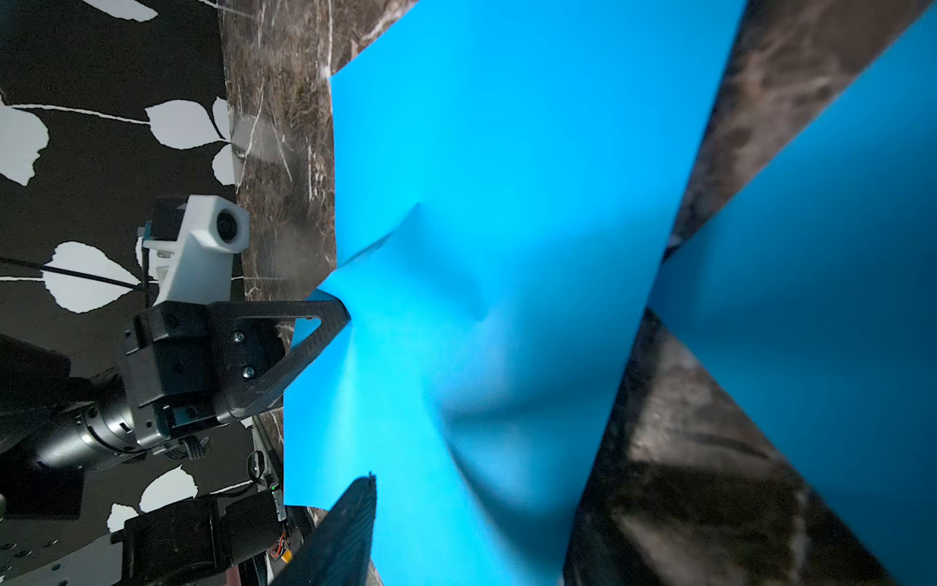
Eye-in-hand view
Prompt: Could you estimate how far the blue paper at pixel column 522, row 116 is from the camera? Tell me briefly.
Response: It's roughly 0.088 m from the lens.

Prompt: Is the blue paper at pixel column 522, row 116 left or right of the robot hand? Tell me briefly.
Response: It's right for the blue paper at pixel column 522, row 116.

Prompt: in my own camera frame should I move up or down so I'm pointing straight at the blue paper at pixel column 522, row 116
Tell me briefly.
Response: Up, as the camera sees it.

